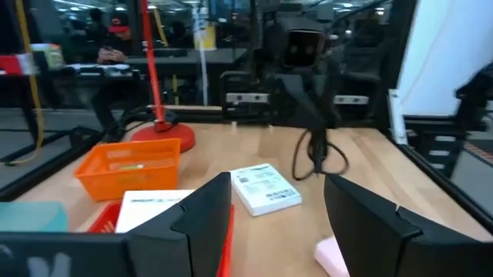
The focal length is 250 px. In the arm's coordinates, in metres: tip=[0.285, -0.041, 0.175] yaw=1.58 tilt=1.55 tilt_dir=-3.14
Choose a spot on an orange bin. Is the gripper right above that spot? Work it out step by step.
Orange bin: pixel (122, 175)
Where the gripper would land: below the image
Offset right in the image ≈ -0.200 m
Offset up in the image ≈ 0.242 m
Image right, in the arm's axes = (cos(yaw), sin(yaw)) = (cos(1.58), sin(1.58)) = (-0.009, 1.000)
Image up, in the arm's axes = (-sin(yaw), cos(yaw)) = (-1.000, -0.009)
Move = offset right × image right + offset up × image up = -0.200 × (-0.009, 1.000) + 0.242 × (-1.000, -0.009) = (-0.240, -0.202) m
Goal = tip + move = (0.285, -0.041) + (-0.240, -0.202) = (0.045, -0.243) m
Length of the move = √((-0.240)² + (-0.202)²) = 0.314 m
Lined up (within 0.02 m)? 0.314 ≥ 0.02, so no
